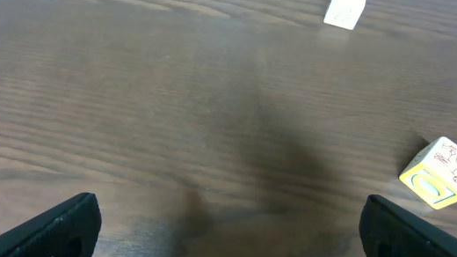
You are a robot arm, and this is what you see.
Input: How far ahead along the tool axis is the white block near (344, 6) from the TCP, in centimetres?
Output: 21.1 cm
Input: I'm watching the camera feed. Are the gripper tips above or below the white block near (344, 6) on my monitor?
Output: below
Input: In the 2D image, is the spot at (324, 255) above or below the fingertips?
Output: below
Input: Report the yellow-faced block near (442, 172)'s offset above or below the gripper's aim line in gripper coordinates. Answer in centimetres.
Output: 4.1 cm down
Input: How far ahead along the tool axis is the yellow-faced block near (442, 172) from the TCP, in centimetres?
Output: 6.9 cm
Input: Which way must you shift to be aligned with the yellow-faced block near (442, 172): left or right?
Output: right
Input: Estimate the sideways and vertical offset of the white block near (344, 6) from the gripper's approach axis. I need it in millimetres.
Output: 110 mm right and 41 mm up
